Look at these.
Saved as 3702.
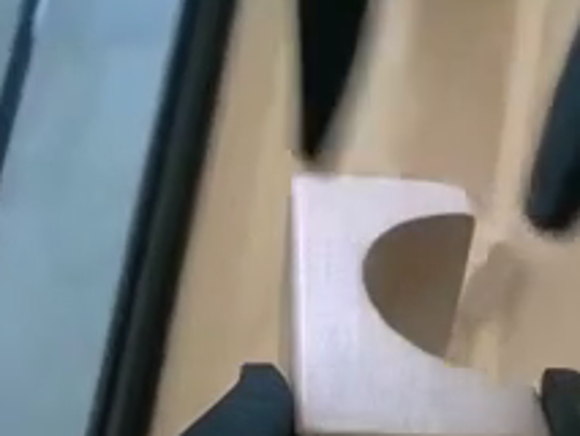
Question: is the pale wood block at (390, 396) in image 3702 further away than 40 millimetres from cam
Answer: yep

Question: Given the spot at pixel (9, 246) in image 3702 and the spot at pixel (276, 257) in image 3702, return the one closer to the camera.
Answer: Going with the spot at pixel (276, 257) in image 3702.

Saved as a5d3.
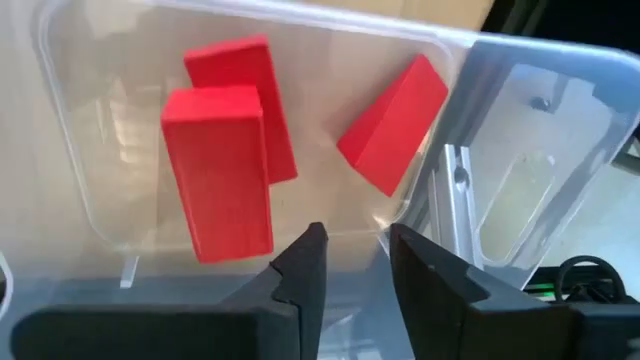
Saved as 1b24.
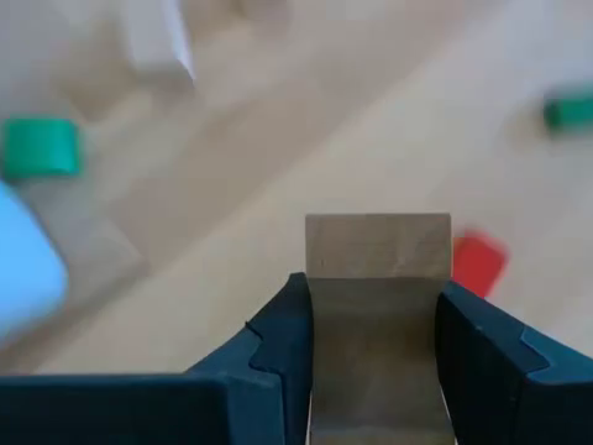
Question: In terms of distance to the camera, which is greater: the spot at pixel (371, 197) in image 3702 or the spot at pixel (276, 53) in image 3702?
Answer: The spot at pixel (276, 53) in image 3702, by depth.

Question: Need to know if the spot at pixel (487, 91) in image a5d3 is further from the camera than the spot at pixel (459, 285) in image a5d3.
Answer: yep

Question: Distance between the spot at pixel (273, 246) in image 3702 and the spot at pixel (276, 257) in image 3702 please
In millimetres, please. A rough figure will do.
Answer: approx 5 millimetres

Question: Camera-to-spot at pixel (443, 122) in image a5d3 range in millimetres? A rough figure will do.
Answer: It's about 178 millimetres away.

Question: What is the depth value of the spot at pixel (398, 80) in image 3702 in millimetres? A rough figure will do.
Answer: It's about 388 millimetres away.

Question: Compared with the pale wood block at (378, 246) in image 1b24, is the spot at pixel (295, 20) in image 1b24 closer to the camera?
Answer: nope

